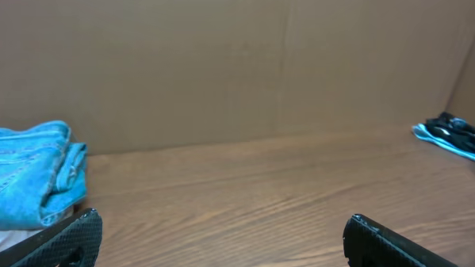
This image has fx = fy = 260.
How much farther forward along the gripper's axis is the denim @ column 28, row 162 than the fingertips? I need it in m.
0.276
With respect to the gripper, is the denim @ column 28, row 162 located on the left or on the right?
left
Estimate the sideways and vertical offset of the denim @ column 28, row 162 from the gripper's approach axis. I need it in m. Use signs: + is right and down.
[-0.318, 0.152]
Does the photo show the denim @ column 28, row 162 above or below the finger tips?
above
